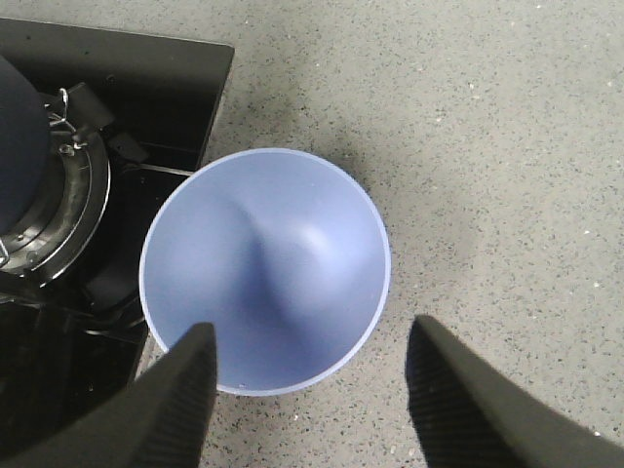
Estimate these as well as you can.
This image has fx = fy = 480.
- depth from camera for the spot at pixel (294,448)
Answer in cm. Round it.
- 31 centimeters
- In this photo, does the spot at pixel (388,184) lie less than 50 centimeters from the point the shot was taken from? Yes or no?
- yes
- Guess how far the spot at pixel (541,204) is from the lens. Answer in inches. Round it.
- 14 inches
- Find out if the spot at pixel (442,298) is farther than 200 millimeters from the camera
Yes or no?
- yes
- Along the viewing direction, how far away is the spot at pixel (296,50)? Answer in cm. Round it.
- 42 centimeters
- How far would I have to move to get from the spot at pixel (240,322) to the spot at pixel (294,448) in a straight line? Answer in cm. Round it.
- 9 centimeters
